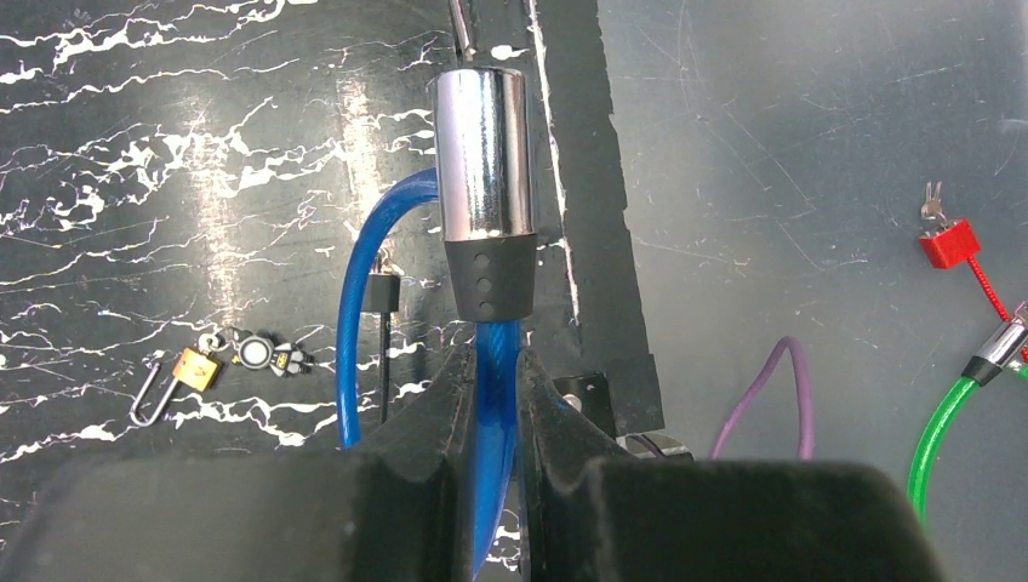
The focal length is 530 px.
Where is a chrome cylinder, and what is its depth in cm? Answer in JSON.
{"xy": [477, 93], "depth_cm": 11.8}
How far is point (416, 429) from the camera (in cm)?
8.7
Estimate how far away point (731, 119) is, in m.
0.441
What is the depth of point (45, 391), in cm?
43.0
